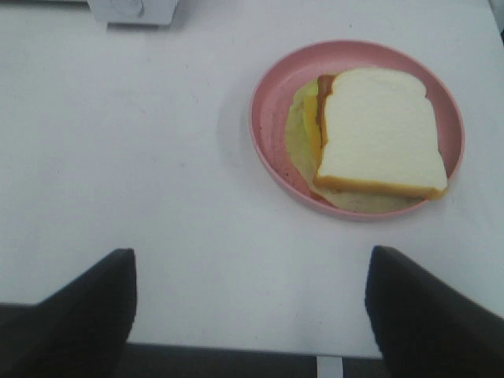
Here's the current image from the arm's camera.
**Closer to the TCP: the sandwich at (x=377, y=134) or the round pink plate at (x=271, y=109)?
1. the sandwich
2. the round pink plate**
1

